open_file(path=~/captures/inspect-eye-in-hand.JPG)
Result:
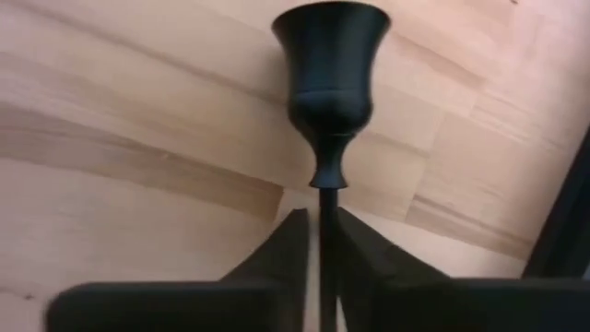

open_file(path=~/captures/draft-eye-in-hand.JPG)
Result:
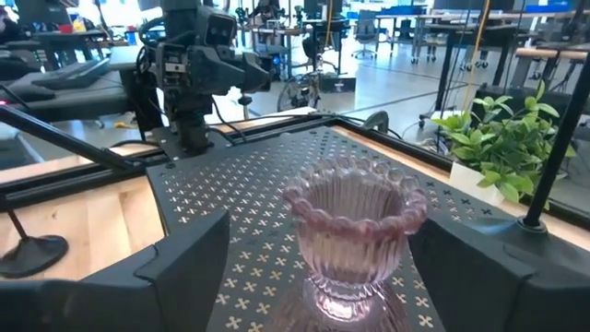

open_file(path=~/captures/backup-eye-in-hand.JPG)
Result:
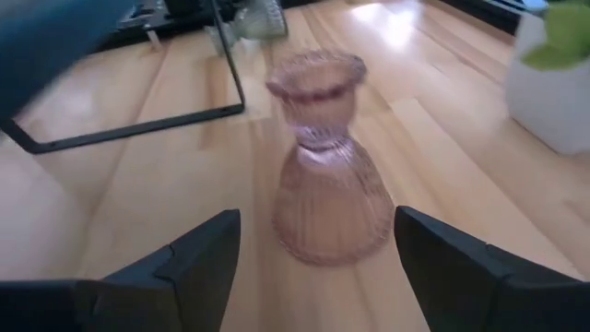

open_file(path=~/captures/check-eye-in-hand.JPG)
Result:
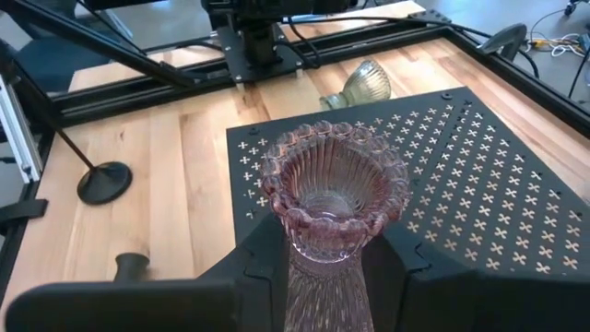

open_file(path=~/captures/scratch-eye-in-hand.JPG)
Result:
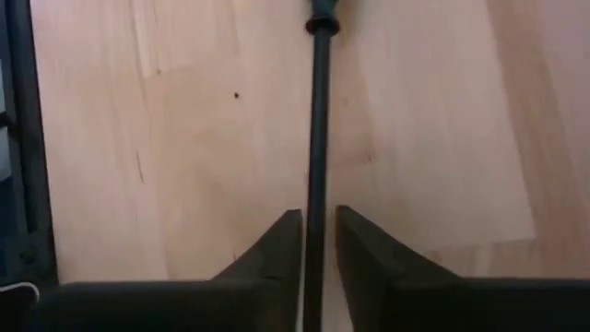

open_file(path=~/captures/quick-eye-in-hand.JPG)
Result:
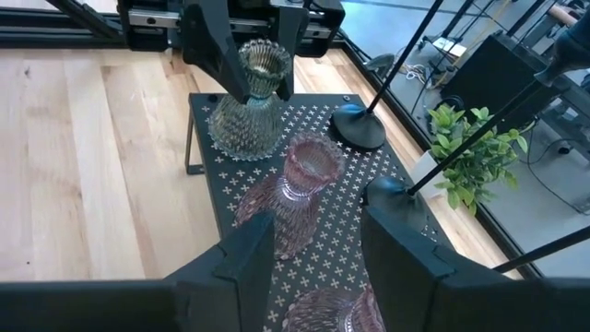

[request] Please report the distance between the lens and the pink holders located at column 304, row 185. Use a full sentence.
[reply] The pink holders located at column 304, row 185 appear at a camera distance of 0.181 metres.
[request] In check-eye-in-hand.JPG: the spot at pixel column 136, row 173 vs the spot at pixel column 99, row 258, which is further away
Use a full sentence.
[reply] Of the spot at pixel column 136, row 173 and the spot at pixel column 99, row 258, the one with the larger depth is the spot at pixel column 136, row 173.
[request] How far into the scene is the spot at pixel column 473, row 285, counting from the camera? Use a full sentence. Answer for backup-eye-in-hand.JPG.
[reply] Along the camera's viewing axis, the spot at pixel column 473, row 285 is 0.068 metres out.
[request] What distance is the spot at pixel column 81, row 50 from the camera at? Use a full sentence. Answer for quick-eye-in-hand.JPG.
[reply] From the look of it, the spot at pixel column 81, row 50 is 0.480 metres from the camera.
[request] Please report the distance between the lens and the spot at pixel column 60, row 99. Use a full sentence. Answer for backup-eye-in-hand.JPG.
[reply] The z-distance from the camera to the spot at pixel column 60, row 99 is 0.377 metres.
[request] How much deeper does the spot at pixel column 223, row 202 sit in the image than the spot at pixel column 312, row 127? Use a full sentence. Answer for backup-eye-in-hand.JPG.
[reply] Relative to the spot at pixel column 312, row 127, the spot at pixel column 223, row 202 is further back by 0.082 metres.
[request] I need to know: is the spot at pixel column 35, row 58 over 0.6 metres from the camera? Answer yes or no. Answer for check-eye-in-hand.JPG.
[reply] yes
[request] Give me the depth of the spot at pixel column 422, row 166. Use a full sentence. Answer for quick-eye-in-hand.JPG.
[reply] From the look of it, the spot at pixel column 422, row 166 is 0.491 metres from the camera.
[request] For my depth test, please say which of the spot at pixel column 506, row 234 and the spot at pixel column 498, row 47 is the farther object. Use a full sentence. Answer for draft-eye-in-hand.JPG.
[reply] Seen from the camera, of the spot at pixel column 506, row 234 and the spot at pixel column 498, row 47 the further one is the spot at pixel column 498, row 47.
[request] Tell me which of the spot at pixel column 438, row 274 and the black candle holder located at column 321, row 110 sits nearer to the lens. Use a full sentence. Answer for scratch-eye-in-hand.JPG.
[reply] Between the spot at pixel column 438, row 274 and the black candle holder located at column 321, row 110, the one closer to the camera is the spot at pixel column 438, row 274.
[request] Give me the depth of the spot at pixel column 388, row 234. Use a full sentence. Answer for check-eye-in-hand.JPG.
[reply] The spot at pixel column 388, row 234 has a depth from the camera of 0.081 metres.
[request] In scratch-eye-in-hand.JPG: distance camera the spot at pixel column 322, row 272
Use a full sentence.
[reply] From the lens, the spot at pixel column 322, row 272 is about 0.101 metres away.
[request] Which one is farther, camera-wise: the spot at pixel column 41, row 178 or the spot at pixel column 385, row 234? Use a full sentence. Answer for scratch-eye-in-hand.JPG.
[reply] Comparing the spot at pixel column 41, row 178 with the spot at pixel column 385, row 234, the object at greater depth is the spot at pixel column 41, row 178.
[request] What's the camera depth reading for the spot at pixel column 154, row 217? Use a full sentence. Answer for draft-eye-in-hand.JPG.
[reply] The image puts the spot at pixel column 154, row 217 at a depth of 0.449 metres.
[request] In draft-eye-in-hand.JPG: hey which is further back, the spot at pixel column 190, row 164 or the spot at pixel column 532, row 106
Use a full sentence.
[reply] Between the spot at pixel column 190, row 164 and the spot at pixel column 532, row 106, the one lying at greater depth is the spot at pixel column 532, row 106.
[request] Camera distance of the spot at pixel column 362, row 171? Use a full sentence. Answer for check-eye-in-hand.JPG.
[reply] The spot at pixel column 362, row 171 has a depth from the camera of 0.088 metres.
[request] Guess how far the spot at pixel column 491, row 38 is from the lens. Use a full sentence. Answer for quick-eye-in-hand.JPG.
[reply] The spot at pixel column 491, row 38 has a depth from the camera of 2.112 metres.
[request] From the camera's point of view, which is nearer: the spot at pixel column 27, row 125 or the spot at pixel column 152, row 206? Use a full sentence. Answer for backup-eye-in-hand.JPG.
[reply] In the depth comparison of the spot at pixel column 27, row 125 and the spot at pixel column 152, row 206, the closer one is the spot at pixel column 152, row 206.
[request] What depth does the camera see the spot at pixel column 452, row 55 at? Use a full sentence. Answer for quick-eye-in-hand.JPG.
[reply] The spot at pixel column 452, row 55 lies at roughly 2.725 metres from the camera.
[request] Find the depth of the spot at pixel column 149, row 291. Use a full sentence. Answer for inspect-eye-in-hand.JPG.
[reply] Looking through the camera, the spot at pixel column 149, row 291 is about 0.035 metres away.
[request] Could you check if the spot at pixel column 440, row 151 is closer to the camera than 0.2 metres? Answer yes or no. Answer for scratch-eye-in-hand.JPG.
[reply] yes
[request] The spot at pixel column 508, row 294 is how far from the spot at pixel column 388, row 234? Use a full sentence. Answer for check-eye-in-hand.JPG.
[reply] The distance separating the spot at pixel column 388, row 234 and the spot at pixel column 508, row 294 is roughly 0.043 metres.
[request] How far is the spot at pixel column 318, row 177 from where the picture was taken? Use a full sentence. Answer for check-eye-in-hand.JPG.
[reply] The z-distance from the camera to the spot at pixel column 318, row 177 is 0.094 metres.
